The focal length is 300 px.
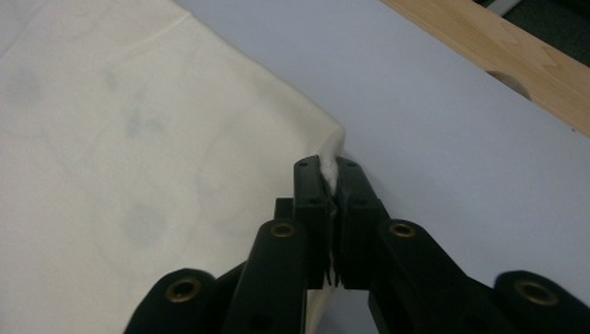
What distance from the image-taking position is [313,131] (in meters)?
0.167

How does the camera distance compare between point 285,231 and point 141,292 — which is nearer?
point 285,231

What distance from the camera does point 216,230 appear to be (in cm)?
14.5

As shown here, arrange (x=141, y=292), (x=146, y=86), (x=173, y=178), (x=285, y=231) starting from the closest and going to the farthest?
(x=285, y=231) → (x=141, y=292) → (x=173, y=178) → (x=146, y=86)

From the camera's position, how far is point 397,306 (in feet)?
0.208

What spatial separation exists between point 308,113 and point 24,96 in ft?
0.575

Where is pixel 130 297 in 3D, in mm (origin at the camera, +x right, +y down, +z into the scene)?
(-77, 61, 141)

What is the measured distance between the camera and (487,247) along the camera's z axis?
0.163m

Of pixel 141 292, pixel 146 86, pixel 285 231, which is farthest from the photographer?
pixel 146 86

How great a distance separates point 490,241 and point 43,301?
0.225 m

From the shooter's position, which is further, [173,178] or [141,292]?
[173,178]

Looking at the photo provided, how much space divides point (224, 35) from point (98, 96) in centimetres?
9.4

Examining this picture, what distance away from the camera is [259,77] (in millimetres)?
180

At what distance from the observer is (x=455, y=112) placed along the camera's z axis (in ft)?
0.661

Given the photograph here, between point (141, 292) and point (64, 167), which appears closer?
point (141, 292)

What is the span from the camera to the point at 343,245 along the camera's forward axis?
7.8 centimetres

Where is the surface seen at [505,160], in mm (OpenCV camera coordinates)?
(132, -4, 187)

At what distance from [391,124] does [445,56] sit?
8.1cm

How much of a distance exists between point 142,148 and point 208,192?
4.8 centimetres

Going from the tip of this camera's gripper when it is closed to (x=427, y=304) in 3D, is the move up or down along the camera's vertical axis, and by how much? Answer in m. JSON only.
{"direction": "down", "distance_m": 0.016}

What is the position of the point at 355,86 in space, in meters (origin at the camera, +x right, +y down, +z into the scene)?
(0.041, -0.054, 0.204)

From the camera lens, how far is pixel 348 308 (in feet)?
0.474

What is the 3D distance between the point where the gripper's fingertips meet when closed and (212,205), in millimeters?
66

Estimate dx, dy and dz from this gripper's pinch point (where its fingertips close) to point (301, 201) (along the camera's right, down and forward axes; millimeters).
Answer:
(-7, 2, -34)

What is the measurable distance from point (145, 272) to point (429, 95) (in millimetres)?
201

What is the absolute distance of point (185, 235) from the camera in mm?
144

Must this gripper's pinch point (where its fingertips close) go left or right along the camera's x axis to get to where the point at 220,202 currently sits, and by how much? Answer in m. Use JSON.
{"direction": "left", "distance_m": 0.046}
